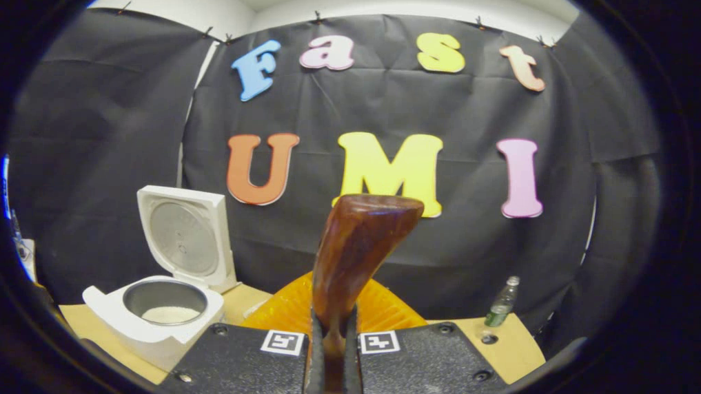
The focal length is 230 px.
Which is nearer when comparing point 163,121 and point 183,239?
point 183,239

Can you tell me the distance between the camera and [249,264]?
2.370 feet

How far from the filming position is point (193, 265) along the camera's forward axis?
38.6 centimetres

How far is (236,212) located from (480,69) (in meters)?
1.186

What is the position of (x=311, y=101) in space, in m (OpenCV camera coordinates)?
(-0.141, -0.403, 0.749)

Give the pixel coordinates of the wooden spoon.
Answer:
[357, 256]

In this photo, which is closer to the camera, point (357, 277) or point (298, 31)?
point (357, 277)

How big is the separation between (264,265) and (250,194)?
0.971 ft

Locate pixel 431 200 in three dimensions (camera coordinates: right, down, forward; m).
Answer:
(0.267, 0.014, 0.694)

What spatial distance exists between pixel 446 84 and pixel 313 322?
90.7 centimetres

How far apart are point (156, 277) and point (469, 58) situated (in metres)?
1.384

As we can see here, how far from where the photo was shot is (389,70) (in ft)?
2.335

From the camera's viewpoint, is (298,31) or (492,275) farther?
(298,31)

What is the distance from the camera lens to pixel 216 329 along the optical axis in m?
0.060

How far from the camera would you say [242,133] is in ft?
2.508

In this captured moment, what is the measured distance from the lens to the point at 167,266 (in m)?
0.376

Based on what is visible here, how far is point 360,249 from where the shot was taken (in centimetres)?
7.4

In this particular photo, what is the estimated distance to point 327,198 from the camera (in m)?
0.729
